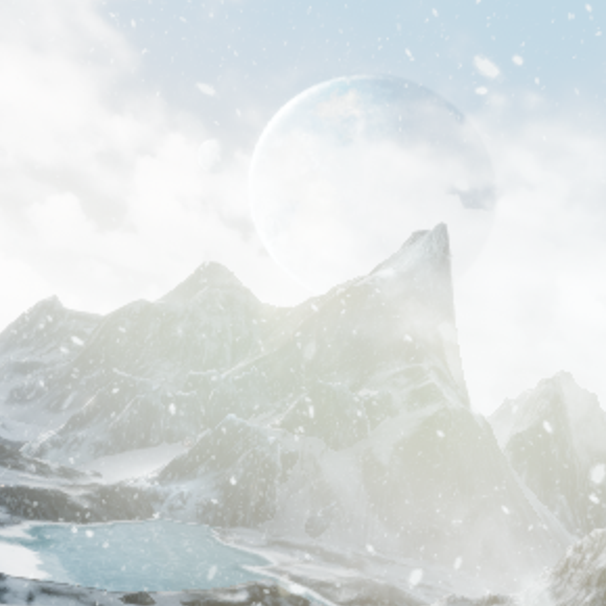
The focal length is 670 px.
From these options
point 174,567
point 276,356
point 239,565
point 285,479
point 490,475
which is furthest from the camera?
point 276,356

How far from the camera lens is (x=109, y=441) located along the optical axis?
48250 millimetres

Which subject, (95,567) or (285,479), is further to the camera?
(285,479)

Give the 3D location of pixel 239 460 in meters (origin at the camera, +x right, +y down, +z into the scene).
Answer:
(-3.53, 9.60, 39.79)

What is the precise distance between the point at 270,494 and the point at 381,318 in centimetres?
3133

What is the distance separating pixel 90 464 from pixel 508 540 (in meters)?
27.5

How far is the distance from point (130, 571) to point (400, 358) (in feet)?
134

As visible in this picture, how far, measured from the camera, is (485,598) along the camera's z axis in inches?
823

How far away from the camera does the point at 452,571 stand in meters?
36.9

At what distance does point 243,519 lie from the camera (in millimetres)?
36928

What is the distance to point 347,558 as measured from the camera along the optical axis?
30.8m

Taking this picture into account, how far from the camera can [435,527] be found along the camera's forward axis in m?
40.2

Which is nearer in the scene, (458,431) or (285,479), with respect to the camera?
(285,479)

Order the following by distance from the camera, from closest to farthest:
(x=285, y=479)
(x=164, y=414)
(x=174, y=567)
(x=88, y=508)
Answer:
1. (x=174, y=567)
2. (x=88, y=508)
3. (x=285, y=479)
4. (x=164, y=414)

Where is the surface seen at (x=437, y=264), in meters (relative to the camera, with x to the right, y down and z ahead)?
(15.48, -3.80, 73.96)

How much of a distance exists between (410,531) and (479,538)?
453cm

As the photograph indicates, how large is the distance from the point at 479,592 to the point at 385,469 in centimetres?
1295

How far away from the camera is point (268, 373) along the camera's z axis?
208 feet

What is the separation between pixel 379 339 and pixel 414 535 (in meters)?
27.2

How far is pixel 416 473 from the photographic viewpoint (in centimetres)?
4289

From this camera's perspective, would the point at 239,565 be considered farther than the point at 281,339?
No

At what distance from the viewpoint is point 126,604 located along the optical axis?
1544 centimetres

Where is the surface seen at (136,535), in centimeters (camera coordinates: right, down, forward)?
(-674, 993, 2849)
